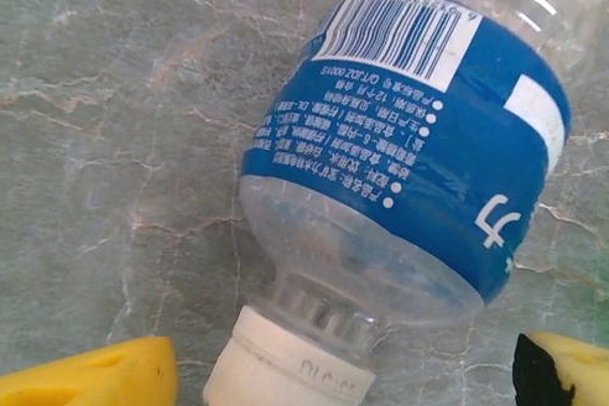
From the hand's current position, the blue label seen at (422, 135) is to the right.
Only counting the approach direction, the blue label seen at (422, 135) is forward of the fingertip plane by 9 mm.
